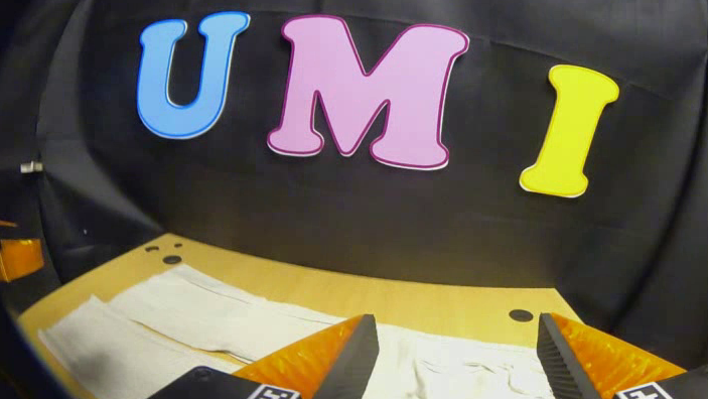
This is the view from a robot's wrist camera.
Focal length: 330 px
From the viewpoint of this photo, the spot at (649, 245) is 55.8 centimetres away.
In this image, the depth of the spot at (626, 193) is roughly 52.8 centimetres.
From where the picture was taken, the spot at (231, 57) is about 58.0 centimetres away.
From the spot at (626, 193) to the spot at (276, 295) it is 80.9 centimetres.
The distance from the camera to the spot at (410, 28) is 48.9 centimetres.
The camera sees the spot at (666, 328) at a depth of 47.7 centimetres.
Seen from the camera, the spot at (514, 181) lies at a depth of 57.2 centimetres.
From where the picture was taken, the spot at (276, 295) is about 63.7 centimetres away.
